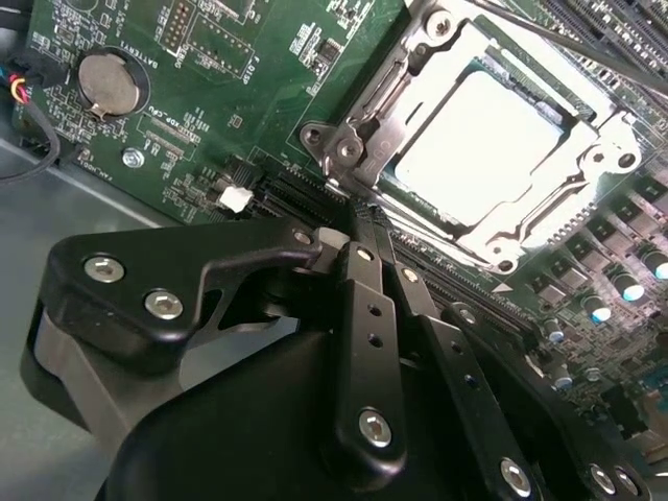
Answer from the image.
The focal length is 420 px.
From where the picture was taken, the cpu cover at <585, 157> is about 14cm away.
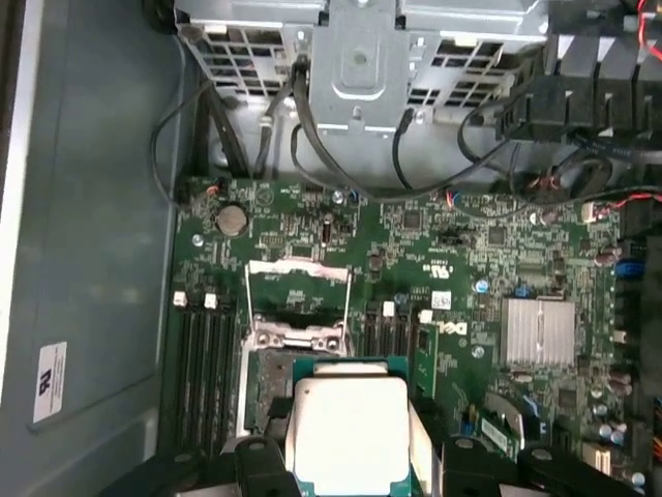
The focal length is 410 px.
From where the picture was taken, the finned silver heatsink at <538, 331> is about 26cm away.
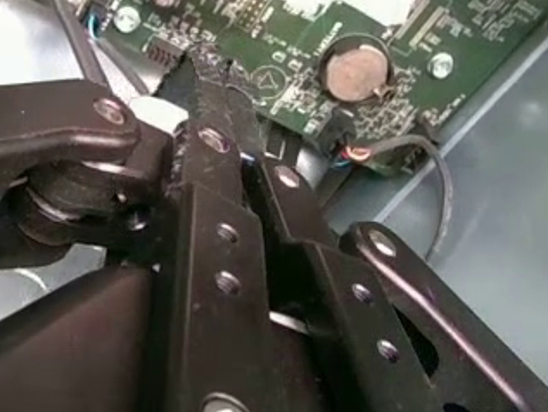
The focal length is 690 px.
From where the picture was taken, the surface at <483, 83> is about 23cm away.
